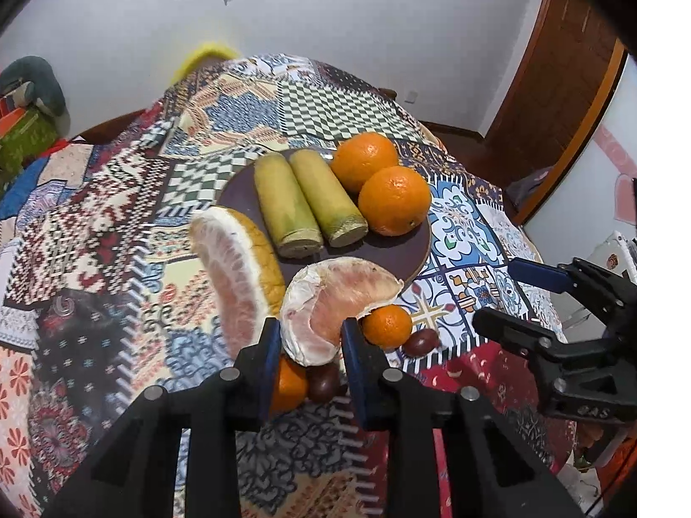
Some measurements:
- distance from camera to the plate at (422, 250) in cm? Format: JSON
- {"result_cm": 20.5}
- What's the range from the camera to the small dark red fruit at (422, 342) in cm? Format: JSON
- {"result_cm": 16.1}
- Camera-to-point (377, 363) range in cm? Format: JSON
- {"result_cm": 8.5}
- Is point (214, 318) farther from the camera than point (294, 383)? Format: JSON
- {"result": true}
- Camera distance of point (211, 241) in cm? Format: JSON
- {"result_cm": 16.3}
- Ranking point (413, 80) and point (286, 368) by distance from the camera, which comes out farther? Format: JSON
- {"result": "point (413, 80)"}
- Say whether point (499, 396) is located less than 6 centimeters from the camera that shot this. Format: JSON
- {"result": false}
